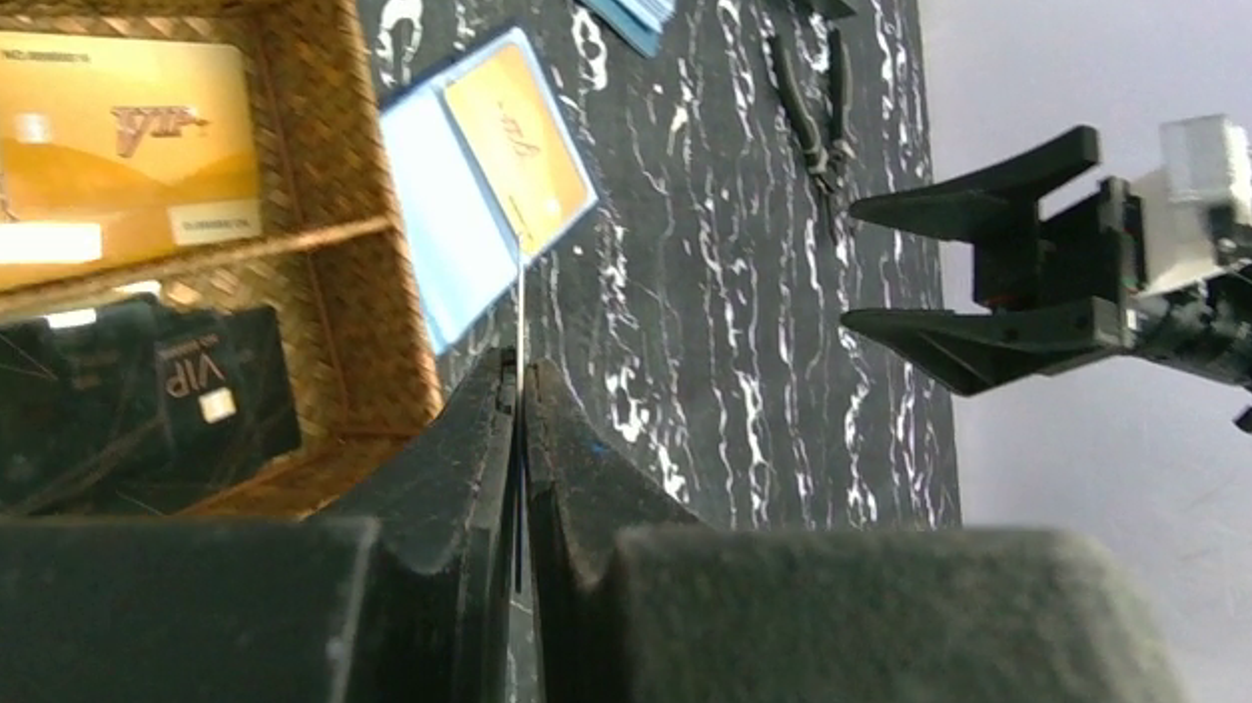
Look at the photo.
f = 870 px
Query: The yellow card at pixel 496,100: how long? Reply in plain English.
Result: Judging from the image, the yellow card at pixel 496,100 is about 0.09 m long.
